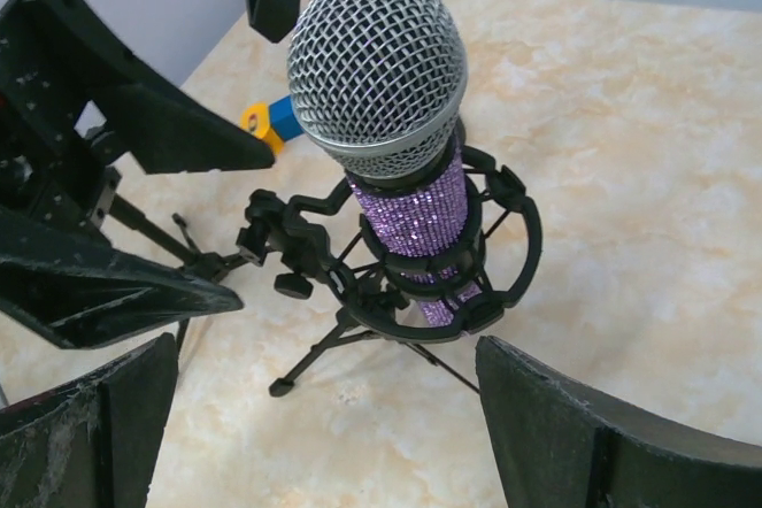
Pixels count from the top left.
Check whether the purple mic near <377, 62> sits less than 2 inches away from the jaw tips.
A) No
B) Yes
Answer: A) No
